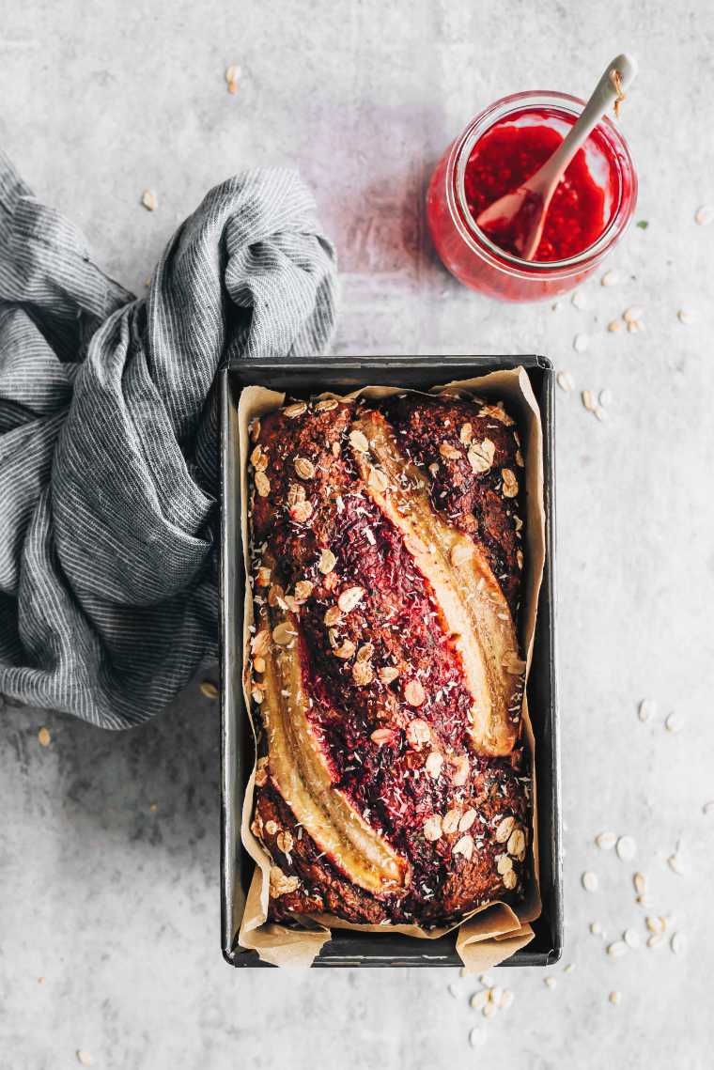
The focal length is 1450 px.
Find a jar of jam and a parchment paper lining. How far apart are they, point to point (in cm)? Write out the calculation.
Jar of jam: pixel (512, 164), depth ≈ 61.5 cm
Parchment paper lining: pixel (494, 916), depth ≈ 55.2 cm
Difference across the image ≈ 30.2 cm
Depth difference = 61.5 - 55.2 = 6.3 cm
Total distance = √(difference across the image² + depth difference²) = √(30.2² + 6.3²) = 30.9 cm
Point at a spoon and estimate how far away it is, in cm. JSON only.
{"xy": [550, 175], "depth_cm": 59.2}
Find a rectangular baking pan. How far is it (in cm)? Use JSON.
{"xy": [231, 656], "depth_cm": 54.2}
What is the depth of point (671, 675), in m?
0.662
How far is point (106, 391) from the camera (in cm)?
58.4
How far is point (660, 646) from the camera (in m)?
0.661
